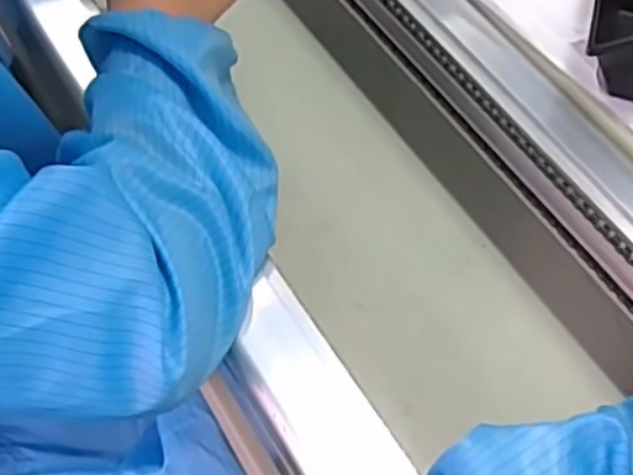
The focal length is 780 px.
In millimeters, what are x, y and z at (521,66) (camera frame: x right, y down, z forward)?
(144, -121, 549)

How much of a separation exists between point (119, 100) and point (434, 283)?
276 millimetres

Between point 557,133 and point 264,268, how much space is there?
0.223m

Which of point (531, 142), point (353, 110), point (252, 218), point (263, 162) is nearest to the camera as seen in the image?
point (252, 218)

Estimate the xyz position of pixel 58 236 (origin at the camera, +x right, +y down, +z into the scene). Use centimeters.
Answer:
(-10.3, -0.1, 31.1)

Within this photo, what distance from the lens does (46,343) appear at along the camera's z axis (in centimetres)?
31.3

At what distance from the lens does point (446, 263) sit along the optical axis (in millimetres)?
596

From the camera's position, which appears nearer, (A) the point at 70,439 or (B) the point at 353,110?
(A) the point at 70,439

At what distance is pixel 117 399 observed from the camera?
343mm

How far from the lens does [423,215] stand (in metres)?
0.615

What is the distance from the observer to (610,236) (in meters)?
0.493

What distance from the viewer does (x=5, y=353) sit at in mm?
303

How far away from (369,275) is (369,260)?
1.3 centimetres

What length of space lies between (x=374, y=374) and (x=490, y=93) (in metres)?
0.210

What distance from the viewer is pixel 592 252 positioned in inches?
20.25

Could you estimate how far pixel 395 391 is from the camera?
535mm

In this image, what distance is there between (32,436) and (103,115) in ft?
0.837

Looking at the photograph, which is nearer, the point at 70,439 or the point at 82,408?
the point at 82,408

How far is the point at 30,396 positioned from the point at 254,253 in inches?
5.48

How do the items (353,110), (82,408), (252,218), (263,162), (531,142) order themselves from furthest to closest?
1. (353,110)
2. (531,142)
3. (263,162)
4. (252,218)
5. (82,408)

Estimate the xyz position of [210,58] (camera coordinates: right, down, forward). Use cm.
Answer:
(-6.2, -10.5, 45.4)

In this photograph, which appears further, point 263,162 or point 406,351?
point 406,351

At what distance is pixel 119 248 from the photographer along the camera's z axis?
0.331m
